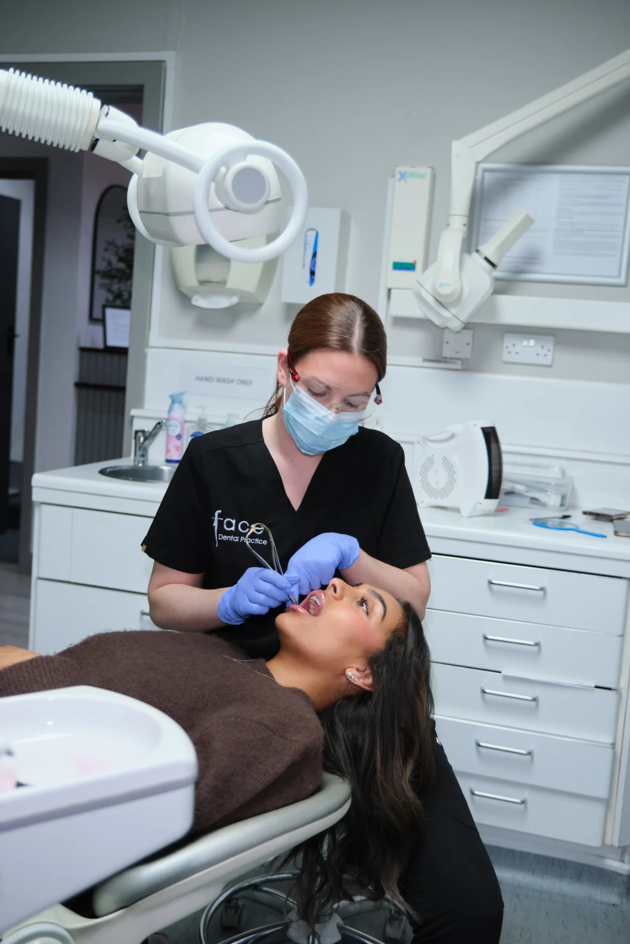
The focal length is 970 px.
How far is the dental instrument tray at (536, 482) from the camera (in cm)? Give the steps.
Edges: (501, 483), (572, 483)
Real span ≈ 20.2 cm
Span in pixels = 572 − 501 = 71 px
Depth = focal length × real span ÷ span in pixels = 970 × 20.2 ÷ 71 = 276.0 cm
